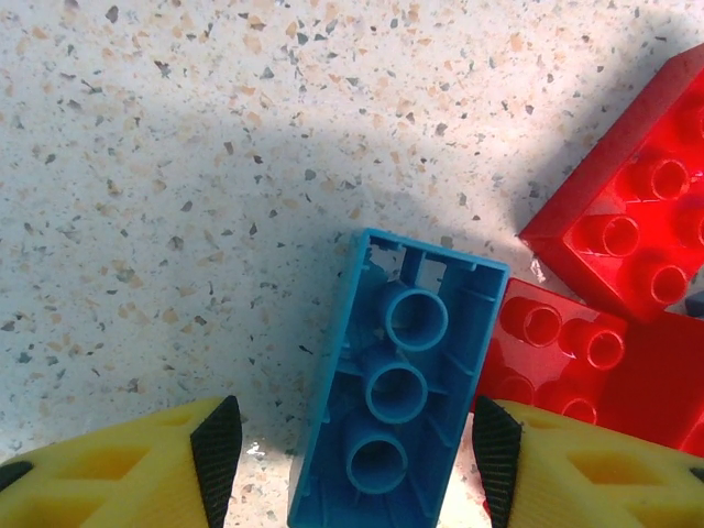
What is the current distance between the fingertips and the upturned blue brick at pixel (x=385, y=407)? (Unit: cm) 0.8 cm
